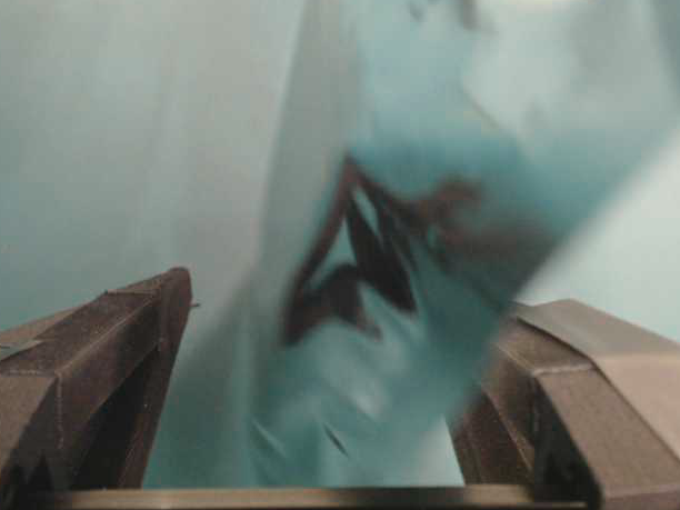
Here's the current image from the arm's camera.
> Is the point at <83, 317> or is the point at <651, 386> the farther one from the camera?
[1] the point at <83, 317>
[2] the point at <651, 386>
1
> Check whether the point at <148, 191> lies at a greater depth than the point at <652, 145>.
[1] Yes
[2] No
2
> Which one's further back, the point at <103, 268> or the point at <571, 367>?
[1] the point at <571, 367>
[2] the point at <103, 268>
2
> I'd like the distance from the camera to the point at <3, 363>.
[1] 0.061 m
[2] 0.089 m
2
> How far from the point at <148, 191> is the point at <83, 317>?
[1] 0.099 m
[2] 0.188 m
1
